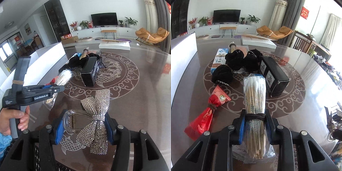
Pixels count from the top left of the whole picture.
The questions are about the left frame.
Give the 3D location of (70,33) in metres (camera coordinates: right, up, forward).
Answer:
(-0.585, 2.094, 2.751)

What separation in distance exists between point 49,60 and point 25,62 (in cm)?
33.9

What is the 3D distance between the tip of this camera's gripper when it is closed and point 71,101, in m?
0.132

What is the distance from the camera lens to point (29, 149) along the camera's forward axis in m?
0.039

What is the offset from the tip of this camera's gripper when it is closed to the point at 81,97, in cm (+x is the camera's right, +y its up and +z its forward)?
(-1.2, 0.7, 12.8)

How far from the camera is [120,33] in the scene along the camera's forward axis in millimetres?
2119

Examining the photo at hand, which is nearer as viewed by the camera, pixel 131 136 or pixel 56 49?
pixel 131 136

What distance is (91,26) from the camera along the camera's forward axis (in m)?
2.342

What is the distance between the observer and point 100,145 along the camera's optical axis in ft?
0.241

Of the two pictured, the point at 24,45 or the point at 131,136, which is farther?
the point at 24,45

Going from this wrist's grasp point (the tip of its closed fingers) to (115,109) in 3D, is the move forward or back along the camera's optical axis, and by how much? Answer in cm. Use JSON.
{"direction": "forward", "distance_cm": 7.3}

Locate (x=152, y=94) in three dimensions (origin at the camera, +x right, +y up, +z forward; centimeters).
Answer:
(21.9, -2.6, 19.4)

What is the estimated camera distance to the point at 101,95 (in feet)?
0.386

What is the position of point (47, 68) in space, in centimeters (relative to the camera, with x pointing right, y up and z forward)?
(-22.1, 10.4, 42.5)

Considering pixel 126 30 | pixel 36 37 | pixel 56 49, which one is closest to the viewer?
pixel 56 49

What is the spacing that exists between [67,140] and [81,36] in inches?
129.21

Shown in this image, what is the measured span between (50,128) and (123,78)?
0.274 meters

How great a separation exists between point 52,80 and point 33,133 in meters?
0.267

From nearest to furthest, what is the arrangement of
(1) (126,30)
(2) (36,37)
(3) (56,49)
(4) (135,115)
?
(4) (135,115)
(3) (56,49)
(1) (126,30)
(2) (36,37)

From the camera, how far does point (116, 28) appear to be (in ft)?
6.670

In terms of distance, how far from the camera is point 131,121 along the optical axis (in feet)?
0.541

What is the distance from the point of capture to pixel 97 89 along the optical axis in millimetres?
262

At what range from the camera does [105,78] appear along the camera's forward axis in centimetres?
28.8

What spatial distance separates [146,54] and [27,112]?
0.617m

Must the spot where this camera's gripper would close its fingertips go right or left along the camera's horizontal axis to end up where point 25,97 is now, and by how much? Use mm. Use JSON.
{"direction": "left", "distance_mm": 117}

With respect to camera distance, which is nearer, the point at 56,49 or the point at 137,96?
the point at 137,96

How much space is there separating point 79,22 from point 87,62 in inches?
126.45
